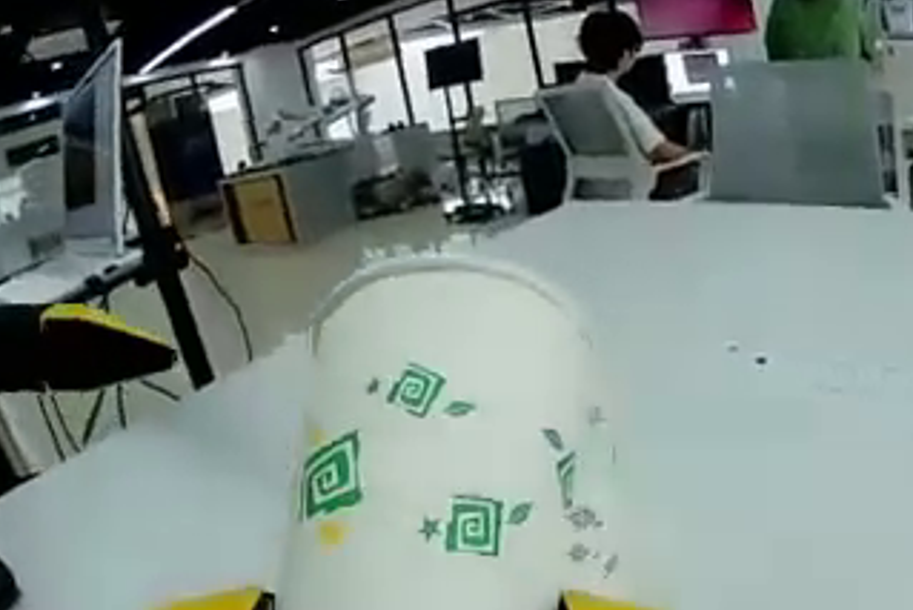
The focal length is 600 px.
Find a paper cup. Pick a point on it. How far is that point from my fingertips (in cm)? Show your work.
Where the fingertips would meet: pixel (454, 554), depth ≈ 12.8 cm
Paper cup: pixel (453, 416), depth ≈ 10.2 cm
Ahead = object depth - fingertip depth = 10.2 - 12.8 = -2.6 cm
Right of the fingertips ≈ -0.3 cm
Down from the fingertips ≈ -3.7 cm
Total distance = sqrt(ahead^2 + right^2 + down^2) = sqrt((-2.6)^2 + (-0.3)^2 + (-3.7)^2) = 4.5 cm
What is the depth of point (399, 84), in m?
5.369
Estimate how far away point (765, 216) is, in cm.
84.1
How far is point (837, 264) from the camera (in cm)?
59.1
